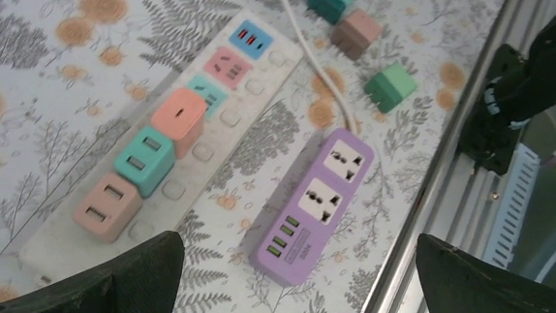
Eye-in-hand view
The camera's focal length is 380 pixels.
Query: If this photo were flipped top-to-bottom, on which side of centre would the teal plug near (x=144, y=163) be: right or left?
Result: Left
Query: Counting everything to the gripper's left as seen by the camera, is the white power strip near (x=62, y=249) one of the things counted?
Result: Yes
